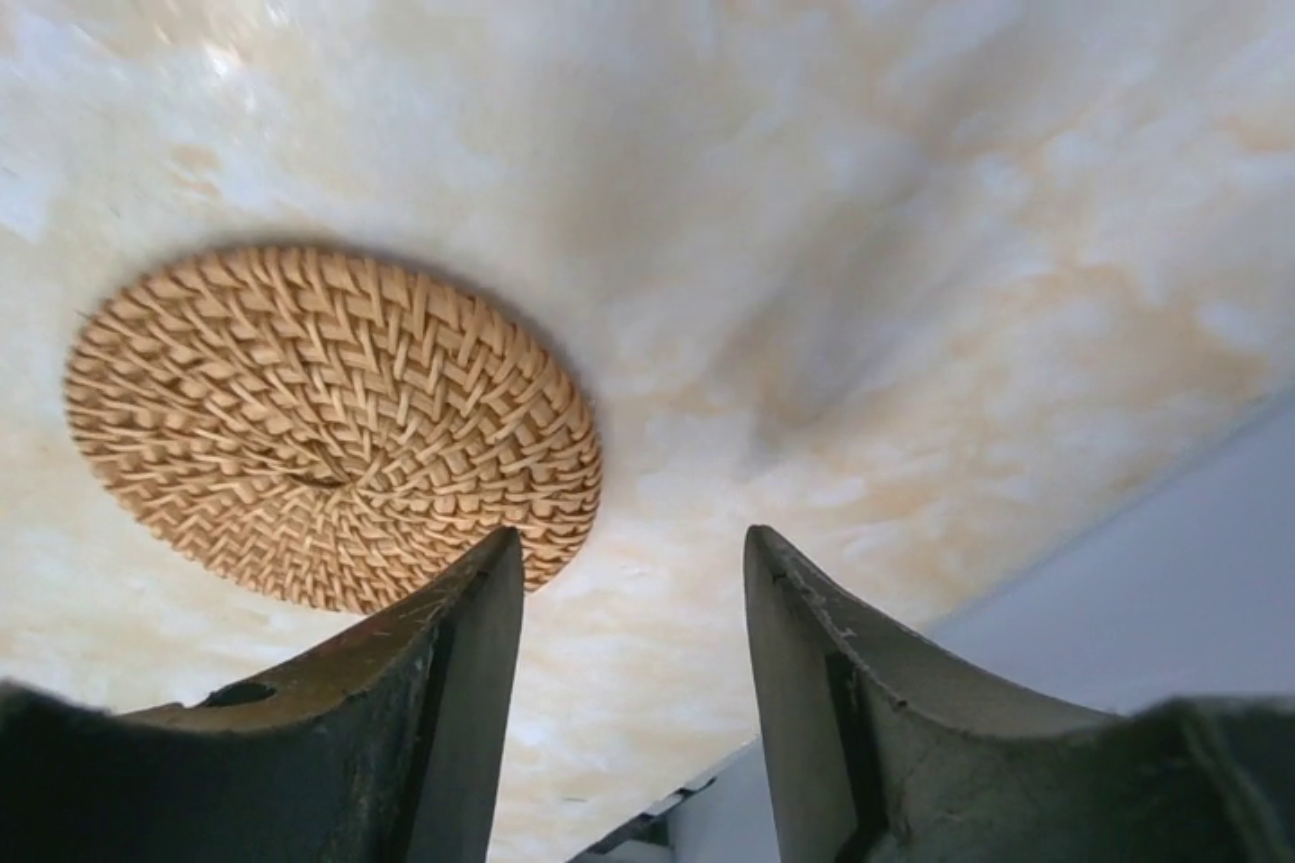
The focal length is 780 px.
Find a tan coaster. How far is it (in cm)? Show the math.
Pixel: (331, 423)
Endpoints: (67, 363), (597, 496)
Size in pixels = √((597 - 67)² + (496 - 363)²) = 546 px
Real size ≈ 10.0 cm
Depth = focal length × real size / size in pixels = 780 × 10.0 / 546 = 14.3 cm
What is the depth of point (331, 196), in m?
0.121
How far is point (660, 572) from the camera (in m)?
0.187
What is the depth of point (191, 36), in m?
0.105
